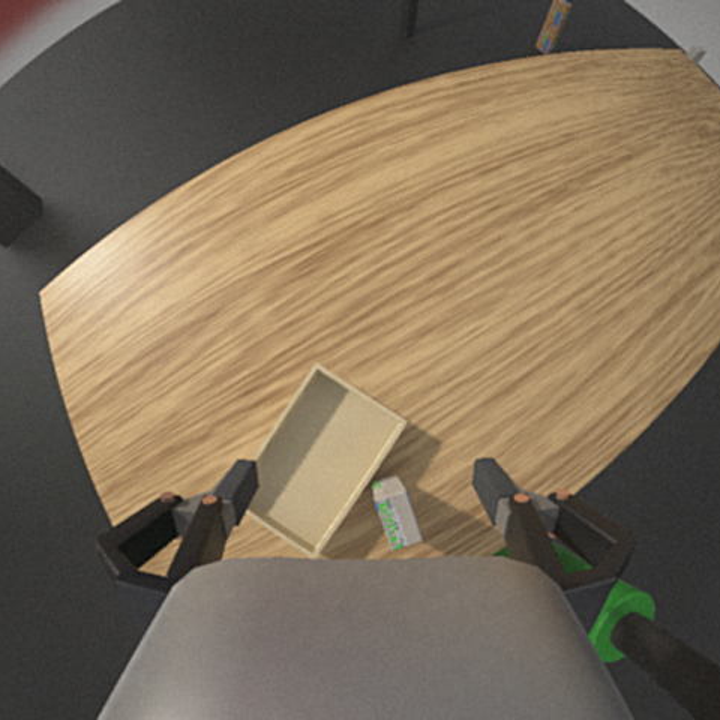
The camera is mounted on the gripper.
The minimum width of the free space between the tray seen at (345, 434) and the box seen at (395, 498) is 0.005 m.
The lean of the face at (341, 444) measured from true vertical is 90°.
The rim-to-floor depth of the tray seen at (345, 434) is 0.019 m.
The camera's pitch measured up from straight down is 10°.
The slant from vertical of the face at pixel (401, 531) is 90°.
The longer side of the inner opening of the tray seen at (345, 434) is 0.132 m.
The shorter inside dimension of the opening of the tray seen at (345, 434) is 0.082 m.
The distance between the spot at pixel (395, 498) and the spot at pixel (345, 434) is 0.096 m.
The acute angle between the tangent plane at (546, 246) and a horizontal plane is 0°.
